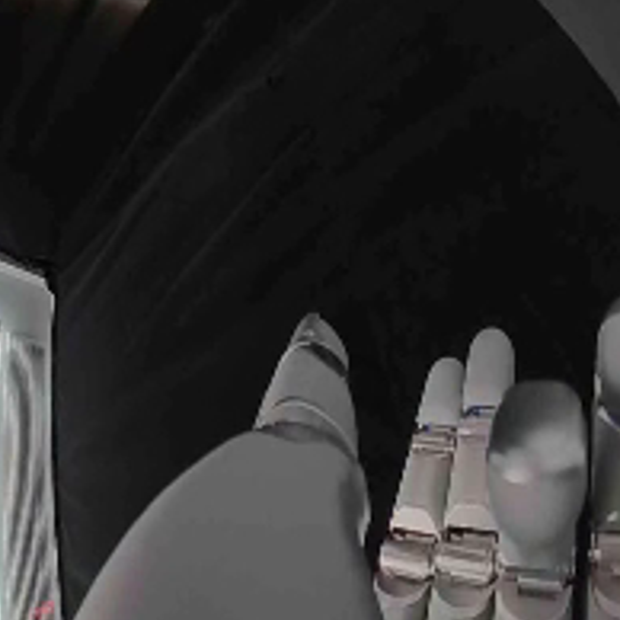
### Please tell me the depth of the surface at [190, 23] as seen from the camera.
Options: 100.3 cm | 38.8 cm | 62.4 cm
100.3 cm

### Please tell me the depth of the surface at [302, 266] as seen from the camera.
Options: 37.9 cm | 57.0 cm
57.0 cm

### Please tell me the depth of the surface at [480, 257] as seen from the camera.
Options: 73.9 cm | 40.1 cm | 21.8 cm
40.1 cm

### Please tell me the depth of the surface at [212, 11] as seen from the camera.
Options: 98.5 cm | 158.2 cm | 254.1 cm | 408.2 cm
98.5 cm

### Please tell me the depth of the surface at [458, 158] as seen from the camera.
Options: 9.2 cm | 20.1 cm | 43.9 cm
43.9 cm

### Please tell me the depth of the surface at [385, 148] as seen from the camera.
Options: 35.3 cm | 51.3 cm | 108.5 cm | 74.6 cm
51.3 cm

